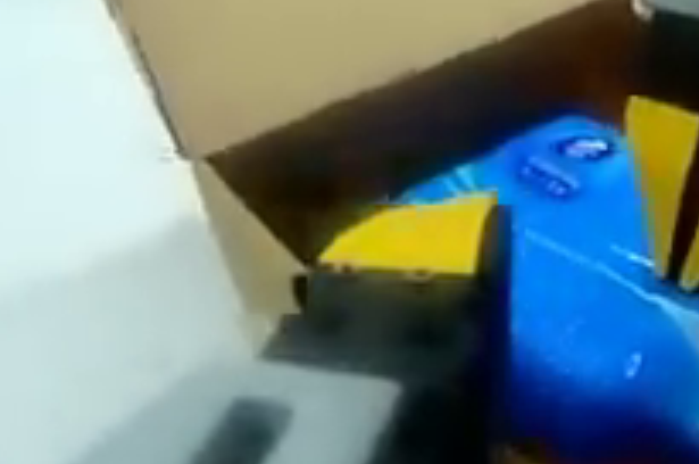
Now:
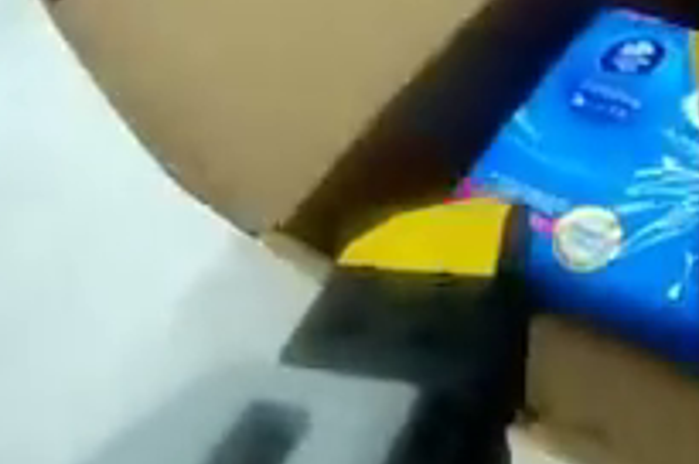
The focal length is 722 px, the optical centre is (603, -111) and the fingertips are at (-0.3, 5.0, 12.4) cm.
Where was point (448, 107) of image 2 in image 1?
[402, 133]
